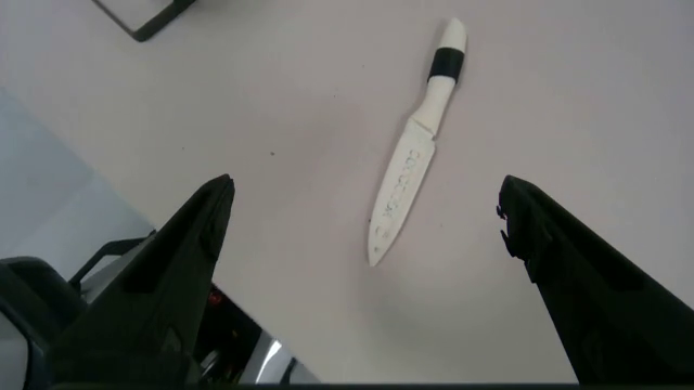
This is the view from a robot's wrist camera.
* **the knife at (413,153) actual length:** 0.187 m
* **the knife at (413,153) aperture needed:** 0.026 m
* **the knife at (413,153) camera depth:** 0.254 m
